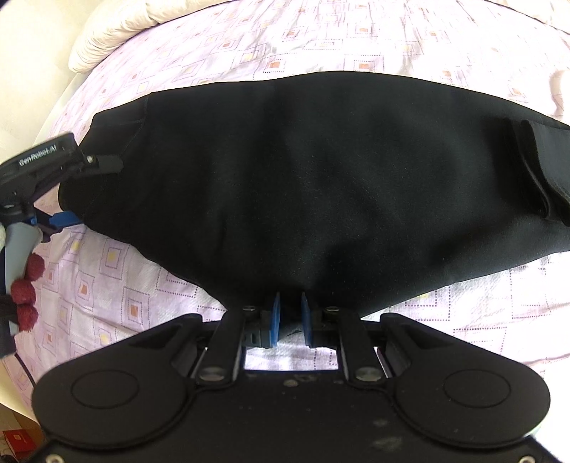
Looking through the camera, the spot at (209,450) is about 3.3 centimeters away.
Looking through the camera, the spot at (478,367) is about 4.9 centimeters away.
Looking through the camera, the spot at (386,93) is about 15.2 centimeters away.
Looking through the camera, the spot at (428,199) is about 13.6 centimeters away.
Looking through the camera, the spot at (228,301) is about 15.9 centimeters away.
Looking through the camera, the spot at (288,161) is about 15.8 centimeters away.
